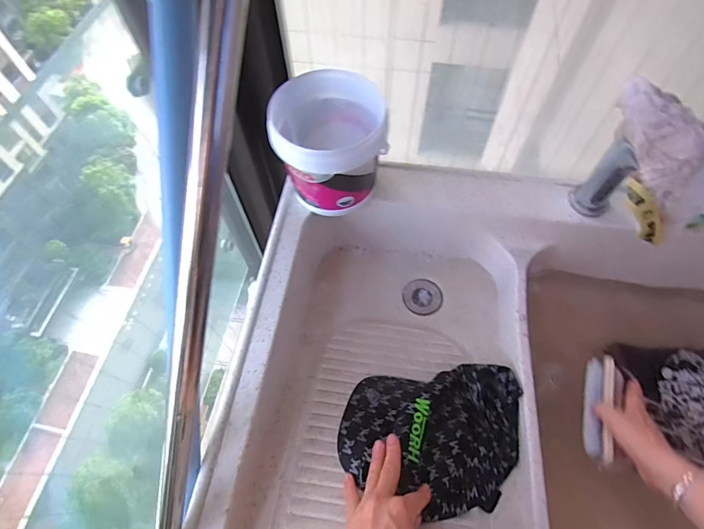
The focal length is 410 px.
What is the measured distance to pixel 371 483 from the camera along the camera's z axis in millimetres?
427

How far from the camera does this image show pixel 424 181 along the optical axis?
612 mm

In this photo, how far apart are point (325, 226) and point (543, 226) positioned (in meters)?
0.336

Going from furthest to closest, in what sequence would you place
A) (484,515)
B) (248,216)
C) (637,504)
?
(248,216) → (637,504) → (484,515)

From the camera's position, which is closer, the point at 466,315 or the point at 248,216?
the point at 466,315

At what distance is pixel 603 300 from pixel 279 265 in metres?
0.569

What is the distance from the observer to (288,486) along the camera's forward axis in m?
0.467

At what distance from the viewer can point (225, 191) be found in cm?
64.9

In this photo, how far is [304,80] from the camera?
0.532m

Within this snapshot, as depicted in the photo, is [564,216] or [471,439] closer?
[471,439]

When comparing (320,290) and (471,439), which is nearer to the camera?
(471,439)

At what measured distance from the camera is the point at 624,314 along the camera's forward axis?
707mm

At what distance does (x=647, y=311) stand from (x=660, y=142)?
1.274ft

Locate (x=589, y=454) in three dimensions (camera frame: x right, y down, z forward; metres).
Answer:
(0.317, 0.254, 0.542)

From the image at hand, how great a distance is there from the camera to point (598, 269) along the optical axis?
0.662 m

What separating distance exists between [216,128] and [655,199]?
440mm

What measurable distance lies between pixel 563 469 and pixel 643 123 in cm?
45.4

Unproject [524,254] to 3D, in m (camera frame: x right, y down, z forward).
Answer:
(0.265, -0.015, 0.623)

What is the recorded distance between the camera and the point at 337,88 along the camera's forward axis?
0.543 m

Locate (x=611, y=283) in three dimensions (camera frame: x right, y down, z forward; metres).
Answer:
(0.450, 0.033, 0.705)

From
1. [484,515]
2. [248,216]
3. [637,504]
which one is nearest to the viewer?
[484,515]

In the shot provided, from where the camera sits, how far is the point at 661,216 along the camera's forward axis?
434mm

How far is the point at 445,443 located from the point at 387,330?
18.2cm
